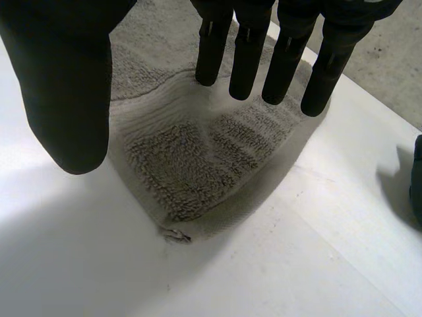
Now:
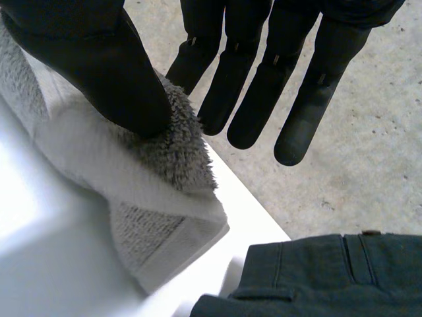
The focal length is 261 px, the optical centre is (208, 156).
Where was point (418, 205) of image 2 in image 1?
out of view
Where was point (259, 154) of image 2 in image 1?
[392, 63]
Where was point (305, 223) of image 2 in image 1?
out of view
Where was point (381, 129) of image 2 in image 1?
out of view
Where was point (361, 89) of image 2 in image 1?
out of view
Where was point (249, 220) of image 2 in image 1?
[390, 127]
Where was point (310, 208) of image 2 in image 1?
out of view
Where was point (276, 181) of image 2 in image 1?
[415, 86]
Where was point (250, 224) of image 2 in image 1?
[393, 130]
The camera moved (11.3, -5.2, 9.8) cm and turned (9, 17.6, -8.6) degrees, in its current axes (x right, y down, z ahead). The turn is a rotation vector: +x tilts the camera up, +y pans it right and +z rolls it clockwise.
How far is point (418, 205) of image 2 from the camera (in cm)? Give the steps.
Same point in image 1: out of view, so can't triangulate
Depth ≈ 46.2 cm
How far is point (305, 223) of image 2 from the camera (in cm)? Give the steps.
Same point in image 1: out of view, so can't triangulate
Depth ≈ 55.0 cm
